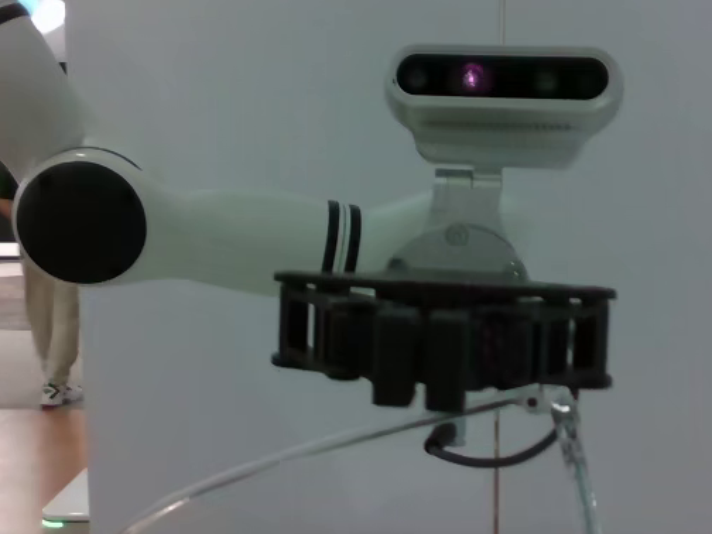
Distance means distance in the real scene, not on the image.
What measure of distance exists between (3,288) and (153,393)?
16.789 ft

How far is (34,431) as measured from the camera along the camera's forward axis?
390.2 cm

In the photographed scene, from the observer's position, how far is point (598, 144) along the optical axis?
0.736 m

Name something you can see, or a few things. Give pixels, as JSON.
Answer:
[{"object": "glasses", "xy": [571, 462]}]

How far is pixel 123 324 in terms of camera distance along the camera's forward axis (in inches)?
31.59

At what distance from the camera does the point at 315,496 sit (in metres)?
0.812

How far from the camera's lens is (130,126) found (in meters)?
0.773

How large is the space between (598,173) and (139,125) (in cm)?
40.8

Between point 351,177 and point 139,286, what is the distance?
22.0cm

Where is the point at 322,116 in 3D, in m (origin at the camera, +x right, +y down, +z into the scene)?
(-0.029, -0.133, 0.755)

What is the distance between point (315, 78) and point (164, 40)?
0.448 feet

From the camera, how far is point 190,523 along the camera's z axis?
2.716 ft

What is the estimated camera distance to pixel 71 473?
11.123ft

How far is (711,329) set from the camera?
2.469 feet

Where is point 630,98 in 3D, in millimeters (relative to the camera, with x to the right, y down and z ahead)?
(235, -144, 727)
